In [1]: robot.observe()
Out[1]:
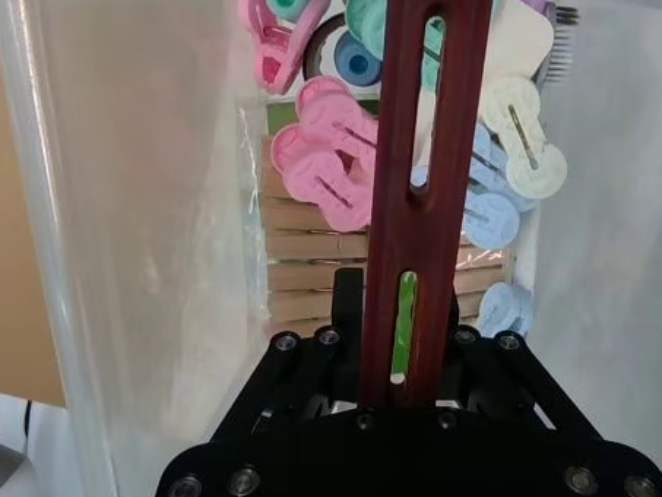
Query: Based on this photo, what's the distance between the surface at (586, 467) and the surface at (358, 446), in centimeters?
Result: Just about 5cm.
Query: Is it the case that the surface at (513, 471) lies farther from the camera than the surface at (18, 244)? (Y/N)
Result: N
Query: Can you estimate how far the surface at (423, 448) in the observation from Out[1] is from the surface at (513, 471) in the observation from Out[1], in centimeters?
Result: Just about 2cm.
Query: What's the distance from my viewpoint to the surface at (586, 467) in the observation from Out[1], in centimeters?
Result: The surface at (586, 467) in the observation from Out[1] sits about 11cm away.
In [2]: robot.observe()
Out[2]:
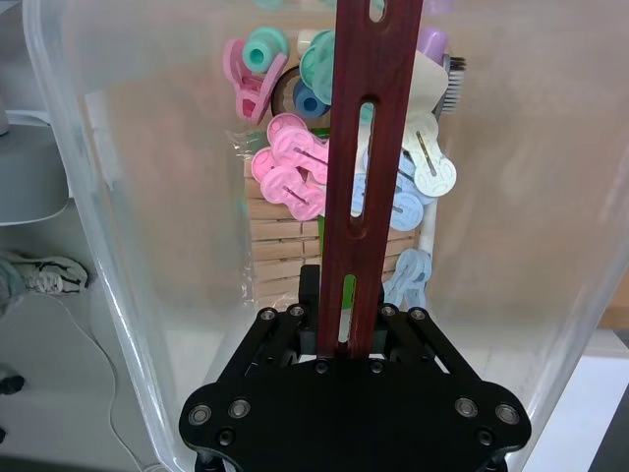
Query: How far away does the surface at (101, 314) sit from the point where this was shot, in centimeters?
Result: About 117cm from the camera.
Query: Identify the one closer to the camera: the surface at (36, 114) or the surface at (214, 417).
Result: The surface at (214, 417) is nearer.
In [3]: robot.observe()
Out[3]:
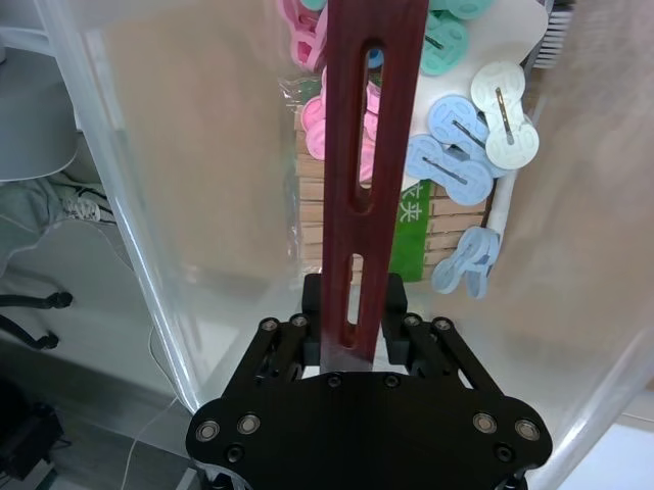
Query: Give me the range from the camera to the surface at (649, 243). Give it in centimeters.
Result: Depth: 25cm.
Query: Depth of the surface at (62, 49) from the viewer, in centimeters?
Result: I'd estimate 11cm.
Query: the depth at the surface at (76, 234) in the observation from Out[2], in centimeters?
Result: Depth: 105cm.
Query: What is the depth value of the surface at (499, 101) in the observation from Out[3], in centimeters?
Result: It's roughly 20cm from the lens.
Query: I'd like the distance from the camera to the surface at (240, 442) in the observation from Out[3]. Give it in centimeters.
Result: Close to 11cm.
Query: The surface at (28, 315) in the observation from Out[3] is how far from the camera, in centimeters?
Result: 161cm or so.
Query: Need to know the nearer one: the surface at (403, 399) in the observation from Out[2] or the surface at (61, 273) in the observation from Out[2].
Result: It's the surface at (403, 399) in the observation from Out[2].
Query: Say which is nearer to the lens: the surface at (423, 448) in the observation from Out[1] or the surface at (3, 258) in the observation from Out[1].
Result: The surface at (423, 448) in the observation from Out[1] is closer.
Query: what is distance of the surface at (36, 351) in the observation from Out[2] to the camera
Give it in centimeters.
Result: 128cm or so.
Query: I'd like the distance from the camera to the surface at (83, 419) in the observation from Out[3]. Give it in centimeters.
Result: I'd say 207cm.
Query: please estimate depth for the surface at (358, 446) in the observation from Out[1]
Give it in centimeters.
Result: 12cm or so.
